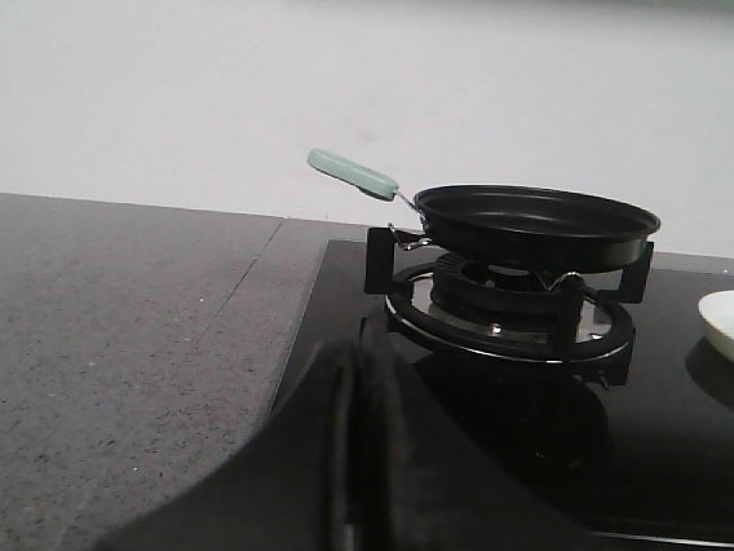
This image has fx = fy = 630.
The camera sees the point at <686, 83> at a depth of 68.2 cm.
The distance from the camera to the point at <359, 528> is 8.4 cm.
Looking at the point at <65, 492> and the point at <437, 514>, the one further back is the point at <65, 492>.
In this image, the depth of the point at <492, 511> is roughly 6.4 cm.
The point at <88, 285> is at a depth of 48.6 cm.
